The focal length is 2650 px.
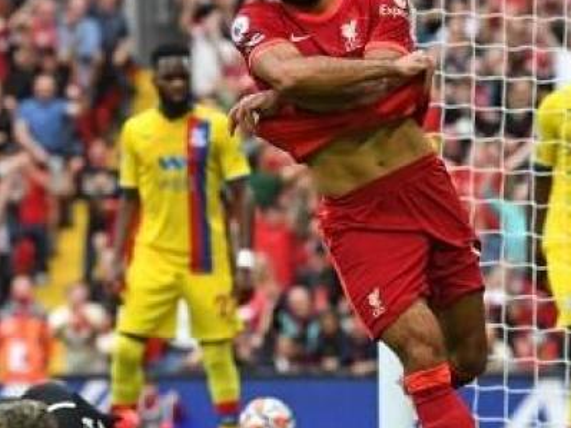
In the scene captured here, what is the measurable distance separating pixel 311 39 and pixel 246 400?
10.9 meters

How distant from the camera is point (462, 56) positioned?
2108cm

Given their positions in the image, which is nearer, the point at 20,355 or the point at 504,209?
the point at 504,209

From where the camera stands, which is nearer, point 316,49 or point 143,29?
point 316,49

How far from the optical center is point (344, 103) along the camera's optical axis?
982 cm

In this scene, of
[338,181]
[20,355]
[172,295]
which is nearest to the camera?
[338,181]

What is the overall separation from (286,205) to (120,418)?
961 cm

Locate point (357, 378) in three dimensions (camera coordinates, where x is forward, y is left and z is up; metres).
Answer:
(21.34, -0.58, -1.33)

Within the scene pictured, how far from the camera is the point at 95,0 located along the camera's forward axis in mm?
26418

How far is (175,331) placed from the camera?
53.0 feet

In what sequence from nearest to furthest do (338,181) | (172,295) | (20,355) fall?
(338,181), (172,295), (20,355)

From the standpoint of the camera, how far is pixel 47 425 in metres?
12.6

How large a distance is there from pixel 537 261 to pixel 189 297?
6.88ft

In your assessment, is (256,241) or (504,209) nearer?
(504,209)

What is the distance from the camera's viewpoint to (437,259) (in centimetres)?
1004

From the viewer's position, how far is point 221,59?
2572 cm

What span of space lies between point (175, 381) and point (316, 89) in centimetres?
1168

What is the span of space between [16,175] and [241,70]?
102 inches

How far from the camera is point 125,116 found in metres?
26.2

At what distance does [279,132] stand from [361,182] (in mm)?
377

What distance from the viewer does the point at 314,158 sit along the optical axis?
9978 mm

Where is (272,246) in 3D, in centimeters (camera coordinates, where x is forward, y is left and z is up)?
(2358, 11, -29)

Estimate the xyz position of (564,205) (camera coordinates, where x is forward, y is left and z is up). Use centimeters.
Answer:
(1435, -151, 5)
